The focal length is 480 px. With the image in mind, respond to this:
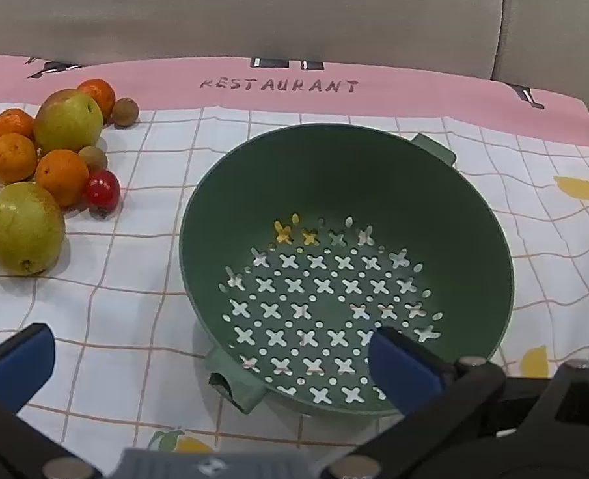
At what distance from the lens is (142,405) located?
276mm

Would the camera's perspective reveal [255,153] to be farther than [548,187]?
No

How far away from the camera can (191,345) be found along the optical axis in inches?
11.77

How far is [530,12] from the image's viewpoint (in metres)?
0.521

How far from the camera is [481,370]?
0.092 metres

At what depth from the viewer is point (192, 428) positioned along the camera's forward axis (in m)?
0.271

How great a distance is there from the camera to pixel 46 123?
1.242 feet

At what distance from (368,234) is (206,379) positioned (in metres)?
0.165

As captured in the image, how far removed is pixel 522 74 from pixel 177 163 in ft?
1.495

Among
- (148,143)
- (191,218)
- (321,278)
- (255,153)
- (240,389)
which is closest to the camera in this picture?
(240,389)

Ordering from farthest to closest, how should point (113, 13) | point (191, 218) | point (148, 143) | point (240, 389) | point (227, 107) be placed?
point (113, 13), point (227, 107), point (148, 143), point (191, 218), point (240, 389)

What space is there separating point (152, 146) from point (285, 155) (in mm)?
159

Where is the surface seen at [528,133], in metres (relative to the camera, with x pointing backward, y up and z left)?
(-0.496, 0.113, -0.267)

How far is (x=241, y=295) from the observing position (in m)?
0.336

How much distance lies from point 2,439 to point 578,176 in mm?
540

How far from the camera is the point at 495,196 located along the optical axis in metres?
0.424

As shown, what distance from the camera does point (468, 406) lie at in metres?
0.078

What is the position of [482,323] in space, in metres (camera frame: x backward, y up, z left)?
(-0.277, -0.051, -0.114)

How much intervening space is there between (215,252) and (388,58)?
1.222 ft

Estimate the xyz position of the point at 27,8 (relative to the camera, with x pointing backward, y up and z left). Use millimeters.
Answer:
(-509, 300, 336)

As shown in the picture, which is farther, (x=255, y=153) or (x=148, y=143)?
(x=148, y=143)

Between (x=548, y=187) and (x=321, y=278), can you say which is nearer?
(x=321, y=278)

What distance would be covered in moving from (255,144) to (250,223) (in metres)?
0.060
